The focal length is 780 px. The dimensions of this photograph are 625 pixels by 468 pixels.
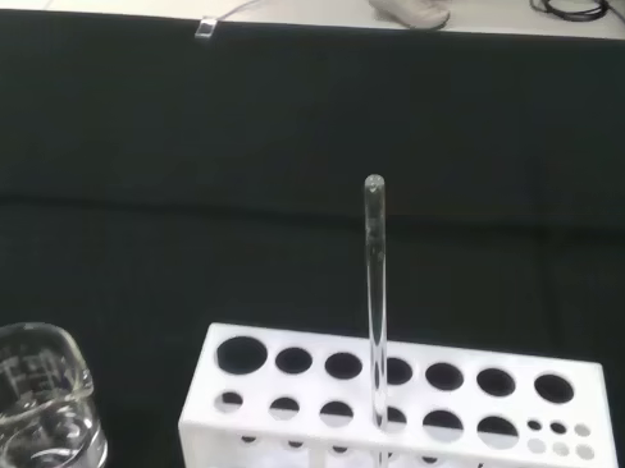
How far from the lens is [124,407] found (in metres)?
0.53

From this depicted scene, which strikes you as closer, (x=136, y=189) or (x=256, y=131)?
(x=136, y=189)

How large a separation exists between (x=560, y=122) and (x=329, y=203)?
259 mm

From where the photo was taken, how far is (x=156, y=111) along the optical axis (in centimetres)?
78.9

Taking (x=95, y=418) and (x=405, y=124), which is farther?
(x=405, y=124)

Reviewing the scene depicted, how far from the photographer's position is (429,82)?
0.83m

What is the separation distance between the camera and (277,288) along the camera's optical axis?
60.6 cm

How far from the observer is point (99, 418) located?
486mm

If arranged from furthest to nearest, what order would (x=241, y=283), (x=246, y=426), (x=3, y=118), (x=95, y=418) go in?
(x=3, y=118), (x=241, y=283), (x=95, y=418), (x=246, y=426)

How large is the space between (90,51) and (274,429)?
1.983ft

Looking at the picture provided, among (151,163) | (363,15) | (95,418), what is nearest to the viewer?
(95,418)

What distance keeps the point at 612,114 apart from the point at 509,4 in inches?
73.58

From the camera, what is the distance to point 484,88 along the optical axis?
815 millimetres

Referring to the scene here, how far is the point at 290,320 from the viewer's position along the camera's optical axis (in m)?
0.58

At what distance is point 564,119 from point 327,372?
0.46m

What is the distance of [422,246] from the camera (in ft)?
2.10

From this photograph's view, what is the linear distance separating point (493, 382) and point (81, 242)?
1.197 feet

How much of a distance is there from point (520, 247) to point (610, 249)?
72 mm

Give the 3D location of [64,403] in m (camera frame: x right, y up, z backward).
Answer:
(-0.131, -0.090, -0.420)

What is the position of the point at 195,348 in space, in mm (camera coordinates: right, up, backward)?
(-84, -83, -563)

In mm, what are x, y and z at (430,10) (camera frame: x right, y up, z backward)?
(358, 676, -2374)

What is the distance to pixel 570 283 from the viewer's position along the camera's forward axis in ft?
1.99

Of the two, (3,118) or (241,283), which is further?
(3,118)
